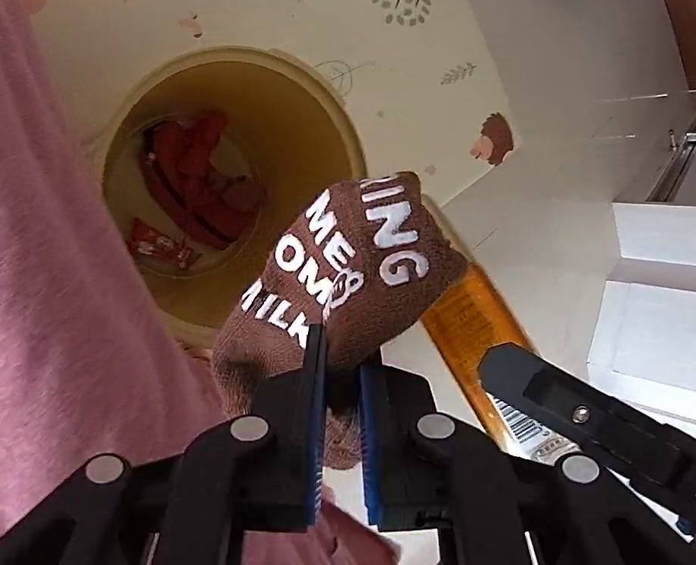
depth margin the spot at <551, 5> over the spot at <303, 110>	0.564 metres
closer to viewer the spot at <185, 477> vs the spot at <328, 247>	The spot at <185, 477>
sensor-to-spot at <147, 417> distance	0.169 metres
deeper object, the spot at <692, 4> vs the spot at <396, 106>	The spot at <692, 4>
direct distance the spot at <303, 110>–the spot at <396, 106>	0.382 metres
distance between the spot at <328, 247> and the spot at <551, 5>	1.328 metres
